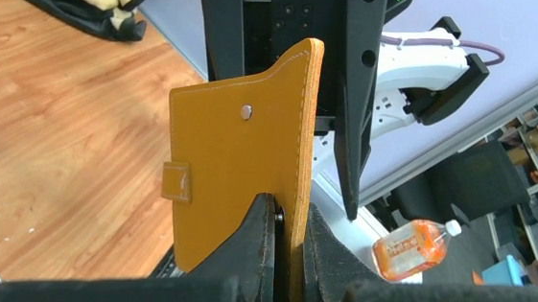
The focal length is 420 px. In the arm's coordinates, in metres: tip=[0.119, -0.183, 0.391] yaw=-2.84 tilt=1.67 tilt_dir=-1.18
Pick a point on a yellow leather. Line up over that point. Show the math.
Yellow leather: at (245, 157)
Going straight down, the gripper lands: below the image
Gap right in the image ≈ -0.018 m
Gap up in the image ≈ 0.015 m
Image right, in the arm's axes = (cos(yaw), sin(yaw)) = (cos(-2.84), sin(-2.84)) = (-0.955, -0.297)
Image up, in the arm's axes = (-sin(yaw), cos(yaw)) = (0.297, -0.955)
Move = gap right × image right + gap up × image up = -0.018 × (-0.955, -0.297) + 0.015 × (0.297, -0.955) = (0.022, -0.009) m
Goal = tip + move = (0.119, -0.183) + (0.022, -0.009) = (0.141, -0.192) m
Length of the move = √(0.022² + (-0.009)²) = 0.024 m
Lined up to begin with (within 0.02 m)? 0.024 ≥ 0.02, so no
